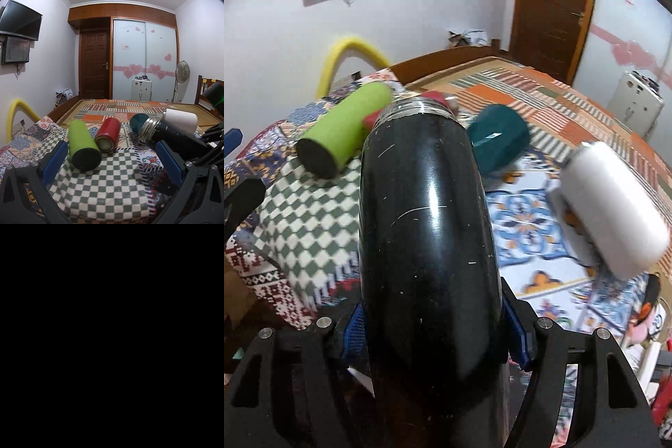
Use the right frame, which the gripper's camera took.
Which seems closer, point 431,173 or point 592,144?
point 431,173

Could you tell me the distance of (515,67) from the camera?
3.069ft

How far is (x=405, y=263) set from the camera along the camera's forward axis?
71 millimetres

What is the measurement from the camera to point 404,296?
69 millimetres

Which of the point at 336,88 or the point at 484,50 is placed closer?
the point at 484,50

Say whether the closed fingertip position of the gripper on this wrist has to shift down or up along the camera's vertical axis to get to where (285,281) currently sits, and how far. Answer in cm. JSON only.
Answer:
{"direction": "down", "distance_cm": 4.5}

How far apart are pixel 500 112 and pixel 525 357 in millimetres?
214

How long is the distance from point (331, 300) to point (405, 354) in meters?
0.131

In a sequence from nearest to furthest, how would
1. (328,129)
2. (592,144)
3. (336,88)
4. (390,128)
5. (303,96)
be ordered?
1. (390,128)
2. (592,144)
3. (328,129)
4. (303,96)
5. (336,88)

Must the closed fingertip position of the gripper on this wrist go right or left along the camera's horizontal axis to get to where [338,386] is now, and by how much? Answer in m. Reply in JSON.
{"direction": "left", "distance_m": 0.026}

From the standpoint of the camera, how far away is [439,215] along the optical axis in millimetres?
77

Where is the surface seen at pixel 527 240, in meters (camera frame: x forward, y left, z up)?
(0.201, -0.079, -0.017)

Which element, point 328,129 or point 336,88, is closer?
point 328,129

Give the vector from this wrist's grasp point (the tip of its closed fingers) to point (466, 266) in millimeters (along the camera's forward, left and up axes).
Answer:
(-53, -15, 24)

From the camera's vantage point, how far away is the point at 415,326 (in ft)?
0.217

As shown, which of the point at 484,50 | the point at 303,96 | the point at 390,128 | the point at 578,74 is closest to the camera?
the point at 390,128

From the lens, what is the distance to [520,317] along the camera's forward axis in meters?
0.077

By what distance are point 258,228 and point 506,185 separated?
1.148 feet

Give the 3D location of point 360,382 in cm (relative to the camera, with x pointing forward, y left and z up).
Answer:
(12.8, 7.0, -13.1)

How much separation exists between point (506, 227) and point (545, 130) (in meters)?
0.581

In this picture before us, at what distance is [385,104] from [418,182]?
10.56 inches

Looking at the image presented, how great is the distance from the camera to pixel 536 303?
0.171 metres

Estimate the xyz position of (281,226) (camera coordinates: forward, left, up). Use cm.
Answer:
(19.1, 19.1, -0.1)

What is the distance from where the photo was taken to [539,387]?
44mm

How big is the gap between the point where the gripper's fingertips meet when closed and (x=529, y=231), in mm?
125

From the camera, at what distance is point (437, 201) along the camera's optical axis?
0.259 feet
